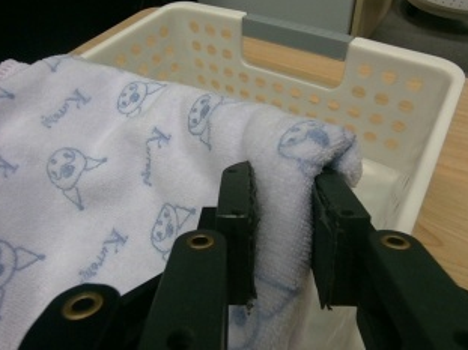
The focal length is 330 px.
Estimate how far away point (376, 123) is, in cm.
21.6
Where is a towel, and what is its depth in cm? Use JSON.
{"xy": [66, 185], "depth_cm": 14.3}
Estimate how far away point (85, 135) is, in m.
0.156
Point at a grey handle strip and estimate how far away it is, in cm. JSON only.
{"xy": [295, 35], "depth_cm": 21.3}
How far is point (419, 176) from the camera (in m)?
0.128
